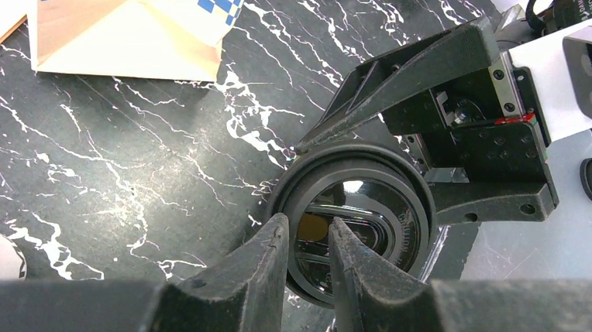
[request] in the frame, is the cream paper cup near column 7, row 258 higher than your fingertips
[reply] no
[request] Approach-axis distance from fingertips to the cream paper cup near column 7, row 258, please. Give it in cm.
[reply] 1.0 centimeters
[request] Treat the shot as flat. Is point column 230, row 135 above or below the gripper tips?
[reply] above
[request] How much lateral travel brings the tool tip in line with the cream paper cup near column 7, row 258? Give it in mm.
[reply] left: 184 millimeters
